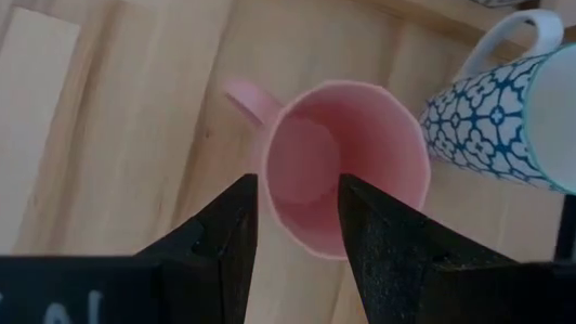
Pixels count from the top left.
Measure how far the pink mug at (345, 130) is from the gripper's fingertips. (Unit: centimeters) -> ~14.2 centimeters.
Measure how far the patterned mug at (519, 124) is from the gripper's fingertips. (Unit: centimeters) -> ~14.9 centimeters.
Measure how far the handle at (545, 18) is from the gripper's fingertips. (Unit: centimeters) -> ~19.8 centimeters.
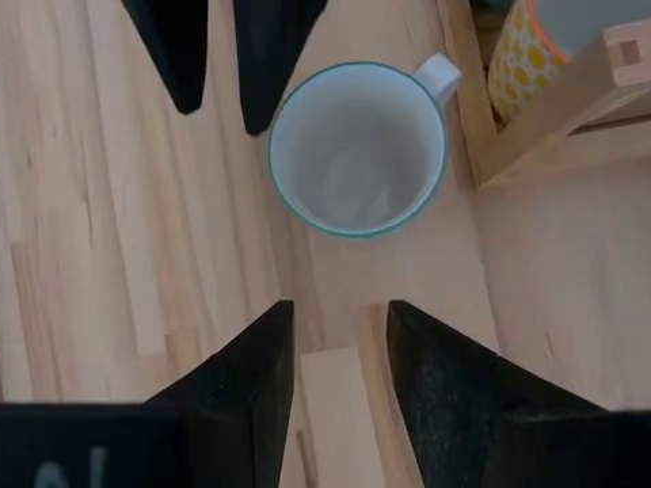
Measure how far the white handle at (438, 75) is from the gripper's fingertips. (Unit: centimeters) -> ~15.9 centimeters.
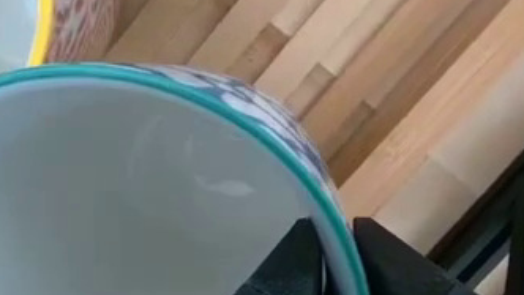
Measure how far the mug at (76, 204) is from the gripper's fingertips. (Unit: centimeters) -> ~6.3 centimeters.
